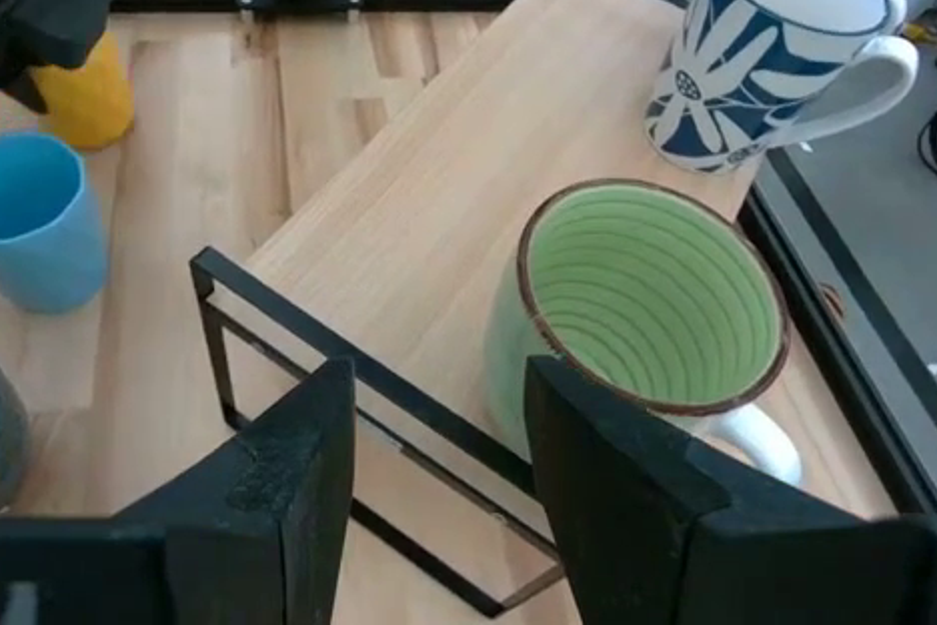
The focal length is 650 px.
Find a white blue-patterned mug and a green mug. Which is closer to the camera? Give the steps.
White blue-patterned mug: pixel (793, 15), depth ≈ 30.4 cm
Green mug: pixel (637, 291), depth ≈ 25.4 cm
Compare the depths: 25.4 < 30.4
Answer: green mug
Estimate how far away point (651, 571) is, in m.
0.067
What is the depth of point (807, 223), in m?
1.832
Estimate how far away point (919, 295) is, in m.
1.733
